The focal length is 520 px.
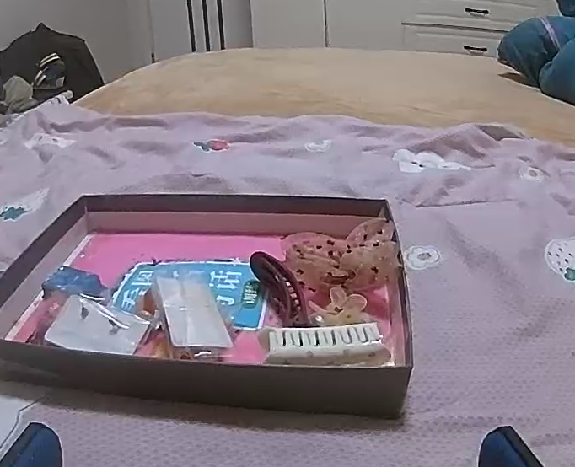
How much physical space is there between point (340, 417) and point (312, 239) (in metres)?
0.19

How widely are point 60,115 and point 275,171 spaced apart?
500 mm

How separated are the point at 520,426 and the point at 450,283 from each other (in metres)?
0.15

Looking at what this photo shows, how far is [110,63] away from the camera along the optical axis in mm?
3105

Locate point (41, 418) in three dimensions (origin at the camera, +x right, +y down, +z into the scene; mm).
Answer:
(-153, 112, 281)

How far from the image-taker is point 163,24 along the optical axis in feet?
10.85

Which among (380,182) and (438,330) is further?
(380,182)

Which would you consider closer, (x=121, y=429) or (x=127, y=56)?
(x=121, y=429)

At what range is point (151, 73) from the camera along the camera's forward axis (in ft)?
4.58

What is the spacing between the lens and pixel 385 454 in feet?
0.86

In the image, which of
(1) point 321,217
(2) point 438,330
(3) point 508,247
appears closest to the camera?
(2) point 438,330

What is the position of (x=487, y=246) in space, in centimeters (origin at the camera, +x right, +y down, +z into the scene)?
(17.7, 0.9, 43.5)

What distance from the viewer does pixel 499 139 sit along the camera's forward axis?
69.9cm

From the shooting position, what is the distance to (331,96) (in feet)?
3.41

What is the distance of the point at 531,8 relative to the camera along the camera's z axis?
234.0cm

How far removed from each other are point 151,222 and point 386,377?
305 millimetres

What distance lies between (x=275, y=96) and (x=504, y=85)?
62.4cm

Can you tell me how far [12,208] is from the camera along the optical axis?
0.55m

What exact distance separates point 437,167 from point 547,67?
0.85m

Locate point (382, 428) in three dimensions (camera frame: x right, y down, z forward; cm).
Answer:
(5.5, 11.1, 28.0)

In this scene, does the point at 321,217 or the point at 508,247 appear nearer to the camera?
the point at 508,247

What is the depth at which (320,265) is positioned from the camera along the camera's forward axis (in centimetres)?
38.0

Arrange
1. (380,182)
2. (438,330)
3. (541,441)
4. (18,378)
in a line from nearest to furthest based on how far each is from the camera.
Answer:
(541,441) → (18,378) → (438,330) → (380,182)
